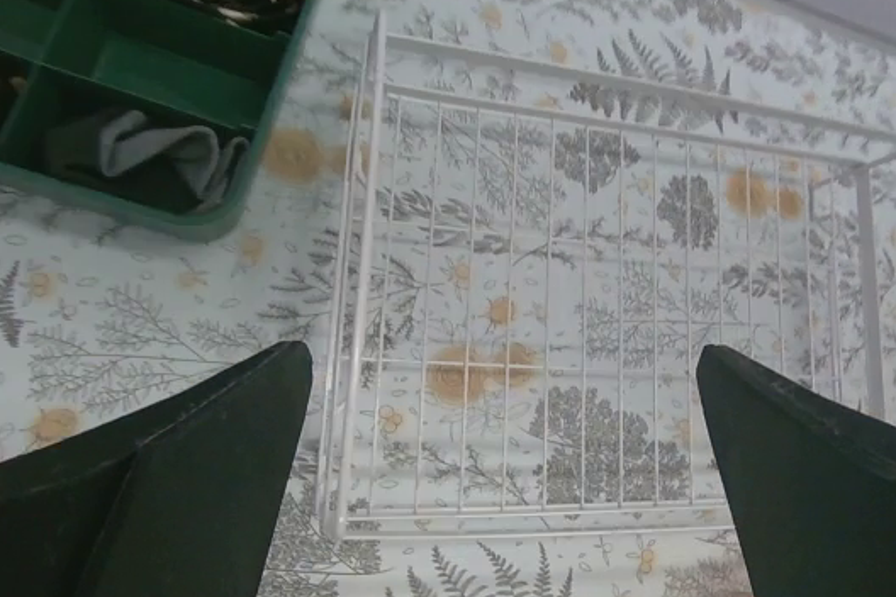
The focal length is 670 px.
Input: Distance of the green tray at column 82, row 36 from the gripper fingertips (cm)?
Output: 36.2
